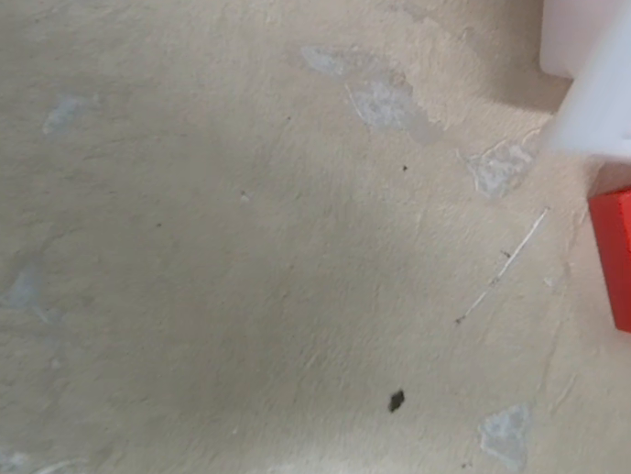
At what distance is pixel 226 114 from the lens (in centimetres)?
15.7

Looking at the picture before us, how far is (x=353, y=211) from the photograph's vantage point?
0.16 metres

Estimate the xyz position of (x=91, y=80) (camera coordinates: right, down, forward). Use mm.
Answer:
(-49, -33, 153)

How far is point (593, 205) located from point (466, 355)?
0.06 m

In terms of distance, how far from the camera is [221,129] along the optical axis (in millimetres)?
157

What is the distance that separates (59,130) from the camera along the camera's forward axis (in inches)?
6.01

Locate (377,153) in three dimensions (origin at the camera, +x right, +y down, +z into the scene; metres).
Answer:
(0.017, -0.021, 0.162)

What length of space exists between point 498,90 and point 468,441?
0.299 feet

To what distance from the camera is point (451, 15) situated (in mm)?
164

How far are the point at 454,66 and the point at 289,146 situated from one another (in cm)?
4.9

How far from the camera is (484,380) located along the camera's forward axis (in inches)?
6.50

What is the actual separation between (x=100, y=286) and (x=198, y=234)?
23 mm

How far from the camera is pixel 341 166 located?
0.526ft

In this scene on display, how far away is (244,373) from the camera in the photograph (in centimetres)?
15.7

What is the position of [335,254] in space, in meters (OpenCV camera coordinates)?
(0.006, 0.004, 0.160)

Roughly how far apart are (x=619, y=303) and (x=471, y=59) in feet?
0.26

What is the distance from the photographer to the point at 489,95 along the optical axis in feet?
0.54
